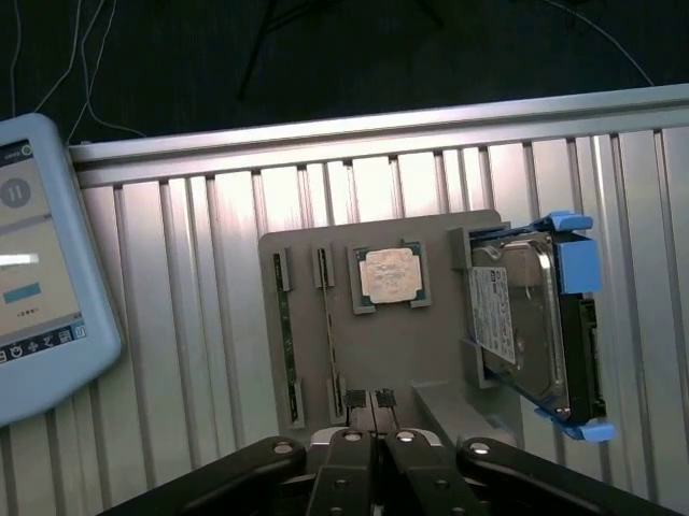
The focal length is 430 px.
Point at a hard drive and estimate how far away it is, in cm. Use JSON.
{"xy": [534, 316], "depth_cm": 23.3}
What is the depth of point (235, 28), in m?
1.200
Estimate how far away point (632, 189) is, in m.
0.374
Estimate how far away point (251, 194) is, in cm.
36.8
